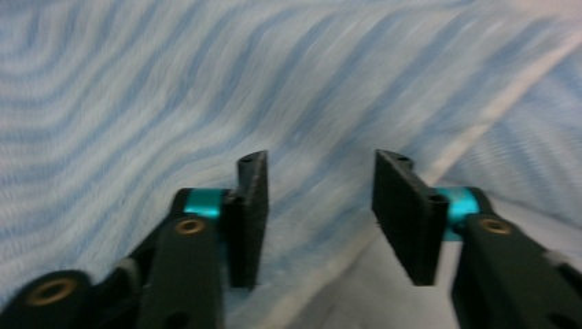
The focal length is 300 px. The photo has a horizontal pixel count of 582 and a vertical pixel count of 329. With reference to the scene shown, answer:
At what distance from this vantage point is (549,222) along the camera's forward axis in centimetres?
10.0

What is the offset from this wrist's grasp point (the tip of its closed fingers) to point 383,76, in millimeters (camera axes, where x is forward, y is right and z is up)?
(38, 38, 51)

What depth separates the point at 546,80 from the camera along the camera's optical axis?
0.454 feet

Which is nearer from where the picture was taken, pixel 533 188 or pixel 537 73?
pixel 533 188

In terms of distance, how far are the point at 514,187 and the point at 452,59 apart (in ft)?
0.236

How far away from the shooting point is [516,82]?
13.8cm

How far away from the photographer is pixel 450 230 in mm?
76

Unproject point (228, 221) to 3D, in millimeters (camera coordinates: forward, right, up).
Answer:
(74, -15, -14)

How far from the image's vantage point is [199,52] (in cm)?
16.1

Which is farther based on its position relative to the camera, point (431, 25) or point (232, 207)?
point (431, 25)

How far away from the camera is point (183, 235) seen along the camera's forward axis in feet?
0.212

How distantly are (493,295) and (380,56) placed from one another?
0.125m

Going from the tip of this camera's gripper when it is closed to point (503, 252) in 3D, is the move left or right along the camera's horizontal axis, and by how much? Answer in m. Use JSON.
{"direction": "right", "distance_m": 0.035}

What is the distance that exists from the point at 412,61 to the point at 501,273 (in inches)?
4.80

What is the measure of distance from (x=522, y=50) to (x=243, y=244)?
0.545ft

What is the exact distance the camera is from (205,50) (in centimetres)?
16.1

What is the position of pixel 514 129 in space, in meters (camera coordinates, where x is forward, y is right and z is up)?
(0.127, 0.096, 0.015)

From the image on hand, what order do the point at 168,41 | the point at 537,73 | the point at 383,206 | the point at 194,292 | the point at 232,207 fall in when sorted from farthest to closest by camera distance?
1. the point at 168,41
2. the point at 537,73
3. the point at 383,206
4. the point at 232,207
5. the point at 194,292

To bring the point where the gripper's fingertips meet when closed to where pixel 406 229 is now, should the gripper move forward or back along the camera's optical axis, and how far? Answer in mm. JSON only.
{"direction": "back", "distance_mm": 30}

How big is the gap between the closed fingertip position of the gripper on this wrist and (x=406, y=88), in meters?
0.074

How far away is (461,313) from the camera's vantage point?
0.069m

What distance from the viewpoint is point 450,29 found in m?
0.156

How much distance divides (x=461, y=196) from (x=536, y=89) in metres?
0.099

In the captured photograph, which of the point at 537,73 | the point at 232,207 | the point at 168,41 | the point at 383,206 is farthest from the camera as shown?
the point at 168,41

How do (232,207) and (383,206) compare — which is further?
(383,206)

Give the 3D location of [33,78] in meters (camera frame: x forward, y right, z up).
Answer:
(0.161, -0.139, 0.046)

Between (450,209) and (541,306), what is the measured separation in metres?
0.029
